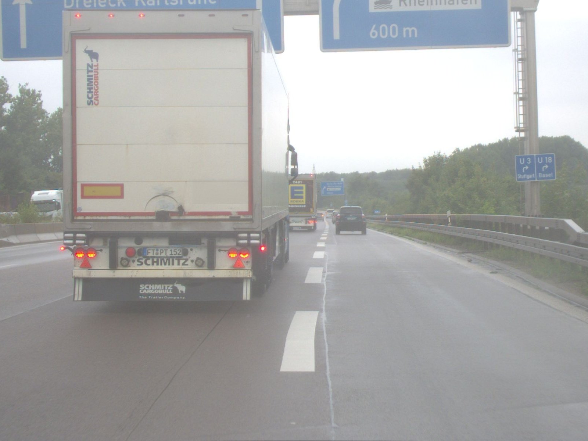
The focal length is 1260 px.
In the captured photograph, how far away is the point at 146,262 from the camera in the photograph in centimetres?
1545

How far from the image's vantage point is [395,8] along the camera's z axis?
3951 centimetres

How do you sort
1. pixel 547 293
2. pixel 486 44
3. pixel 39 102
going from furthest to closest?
pixel 486 44, pixel 547 293, pixel 39 102

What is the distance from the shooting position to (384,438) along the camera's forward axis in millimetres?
8131

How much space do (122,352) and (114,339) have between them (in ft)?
3.47

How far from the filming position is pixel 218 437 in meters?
8.05

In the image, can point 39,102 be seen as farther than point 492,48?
No

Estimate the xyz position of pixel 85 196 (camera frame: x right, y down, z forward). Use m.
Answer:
(-2.56, -0.30, 15.45)

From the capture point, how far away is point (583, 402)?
369 inches

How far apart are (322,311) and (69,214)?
3.32 m

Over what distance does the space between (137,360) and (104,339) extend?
1.82m

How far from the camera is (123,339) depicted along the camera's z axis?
1357 cm

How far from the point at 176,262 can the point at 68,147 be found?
1.93 metres

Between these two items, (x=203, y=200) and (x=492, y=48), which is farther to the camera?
(x=492, y=48)

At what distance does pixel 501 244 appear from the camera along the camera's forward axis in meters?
37.1

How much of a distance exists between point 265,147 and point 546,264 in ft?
36.2

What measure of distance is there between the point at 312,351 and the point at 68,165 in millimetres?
4618

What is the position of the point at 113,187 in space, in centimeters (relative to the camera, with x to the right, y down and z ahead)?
(-221, -40, 1540)

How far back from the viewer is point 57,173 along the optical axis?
15414 millimetres

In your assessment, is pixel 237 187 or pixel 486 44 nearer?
pixel 237 187

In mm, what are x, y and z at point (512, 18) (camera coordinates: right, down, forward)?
(6841, -6294, 39412)

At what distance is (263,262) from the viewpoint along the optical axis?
1779cm

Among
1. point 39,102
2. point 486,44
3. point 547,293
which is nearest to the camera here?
point 39,102
